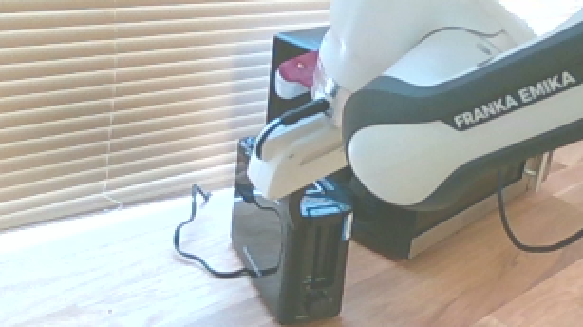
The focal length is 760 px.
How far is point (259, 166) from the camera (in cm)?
65.6
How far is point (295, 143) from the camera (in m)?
0.631
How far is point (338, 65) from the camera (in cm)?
60.2
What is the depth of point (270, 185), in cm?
65.8
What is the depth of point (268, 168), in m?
0.646
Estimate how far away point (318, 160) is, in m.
0.676
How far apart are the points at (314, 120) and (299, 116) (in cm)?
2.2
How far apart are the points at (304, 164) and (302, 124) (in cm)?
4.2
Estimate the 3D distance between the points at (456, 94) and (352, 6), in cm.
14.1
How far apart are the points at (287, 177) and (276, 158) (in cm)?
3.6
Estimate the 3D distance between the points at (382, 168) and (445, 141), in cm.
5.1
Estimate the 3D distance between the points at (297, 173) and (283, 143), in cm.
4.9
